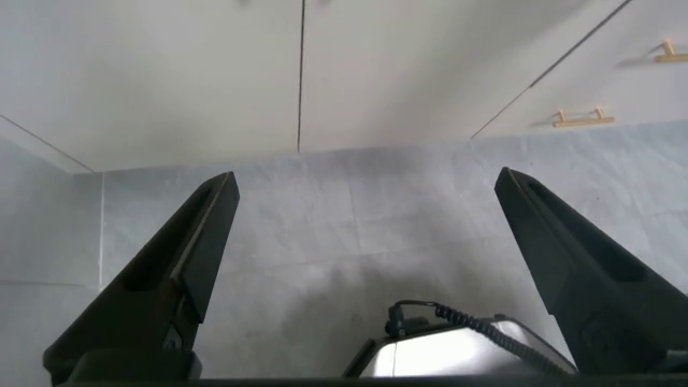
The photo places the spot at (145, 73) at a depth of 41 centimetres.
How much farther the spot at (645, 242) is than the spot at (26, 326) from the camera: 41 centimetres.
The direct distance between the spot at (323, 170) and the spot at (645, 242) works out to 89 centimetres.
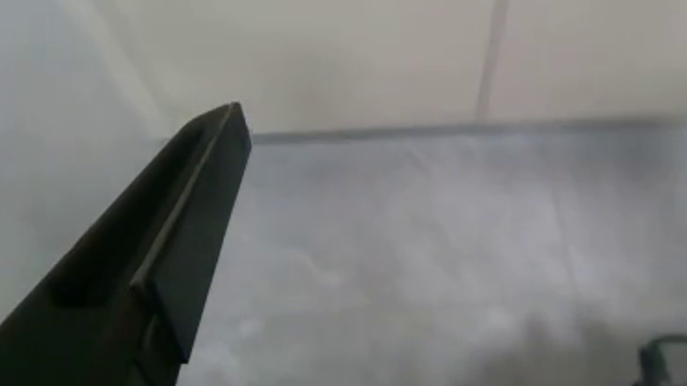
The photo places the spot at (298, 322) at a depth of 83 centimetres.
How much farther the spot at (228, 335) is than the spot at (451, 37) from the camera: 19 centimetres.
The direct distance between the spot at (639, 108) and the spot at (91, 96) works out to 68 centimetres.
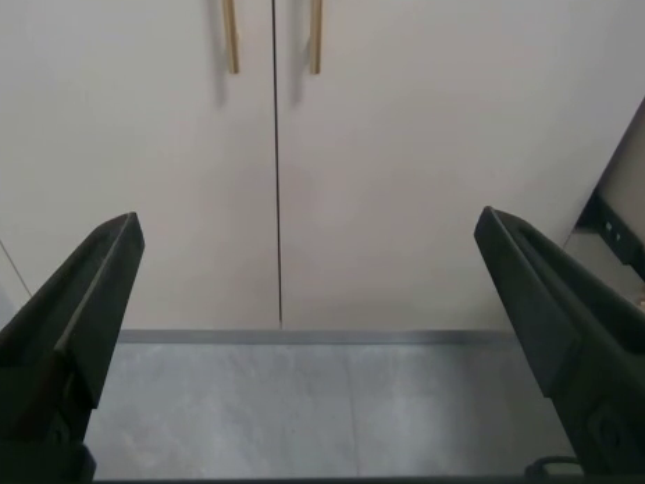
The photo places the spot at (546, 178) at a depth of 59 centimetres.
The direct distance between the spot at (459, 17) and the spot at (446, 355) works out to 61 centimetres.
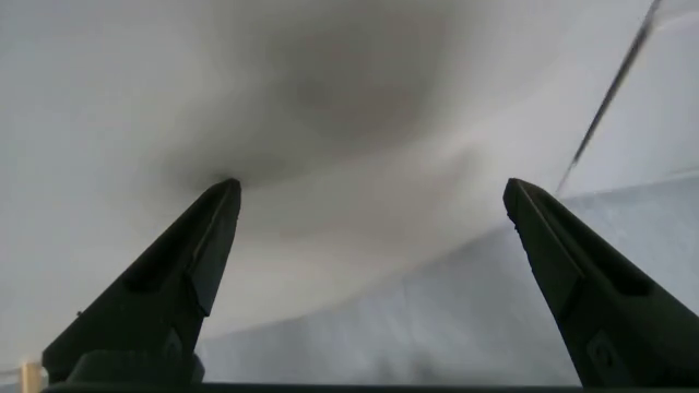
The photo places the spot at (678, 230) at a depth of 55 centimetres.
The direct distance between the spot at (505, 366) and the spot at (654, 248) works out to 30 centimetres.
